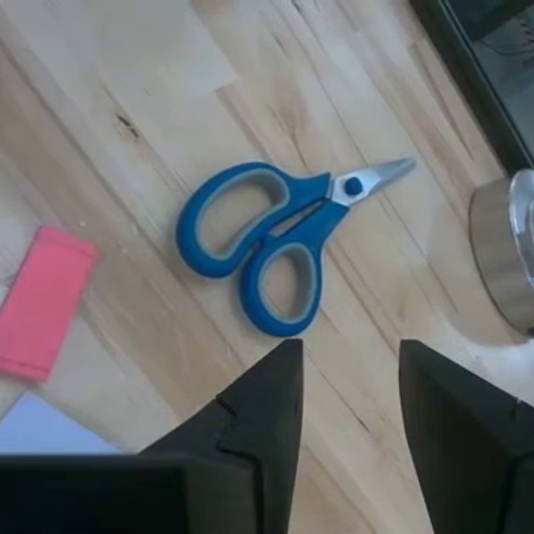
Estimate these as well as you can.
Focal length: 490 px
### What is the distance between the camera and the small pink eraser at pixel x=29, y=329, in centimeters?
It's 14.7 centimeters away.

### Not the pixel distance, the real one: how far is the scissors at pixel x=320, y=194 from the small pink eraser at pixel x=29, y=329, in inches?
I get 5.7 inches.

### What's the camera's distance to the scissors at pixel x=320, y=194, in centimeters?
24.4 centimeters or so.

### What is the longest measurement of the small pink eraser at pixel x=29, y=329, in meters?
It comes to about 0.048 meters.

